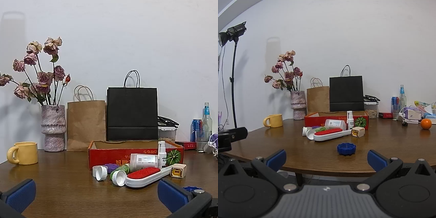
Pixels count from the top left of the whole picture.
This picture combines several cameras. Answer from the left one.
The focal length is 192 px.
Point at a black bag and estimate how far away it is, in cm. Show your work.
Location: (131, 114)
Endpoints: (107, 105), (157, 105)
Apparent size = 157 - 107 = 50 px
Actual size ≈ 25.3 cm
Distance = focal length · actual size / apparent size = 192 · 25.3 / 50 = 97.2 cm
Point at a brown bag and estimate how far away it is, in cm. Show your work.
Location: (86, 125)
Endpoints: (67, 118), (105, 118)
Apparent size = 105 - 67 = 38 px
Actual size ≈ 20.4 cm
Distance = focal length · actual size / apparent size = 192 · 20.4 / 38 = 103.1 cm
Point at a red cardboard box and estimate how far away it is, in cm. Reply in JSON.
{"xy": [111, 158], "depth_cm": 60.7}
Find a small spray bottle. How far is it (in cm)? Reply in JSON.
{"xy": [161, 154], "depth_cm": 57.8}
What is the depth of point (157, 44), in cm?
100.3
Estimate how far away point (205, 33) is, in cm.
98.0
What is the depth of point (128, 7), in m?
0.989
